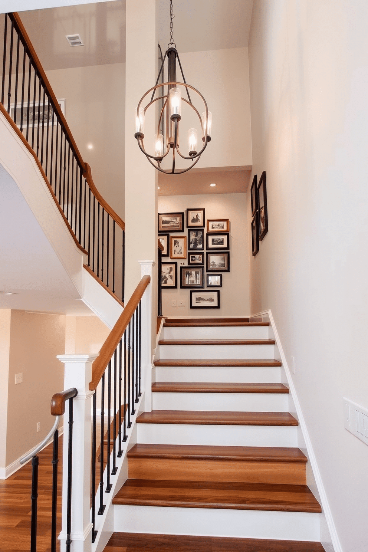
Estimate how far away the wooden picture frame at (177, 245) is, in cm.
637.5
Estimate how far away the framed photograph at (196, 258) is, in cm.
631.6
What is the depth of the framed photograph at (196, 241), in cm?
637.1
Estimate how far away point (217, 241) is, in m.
6.312
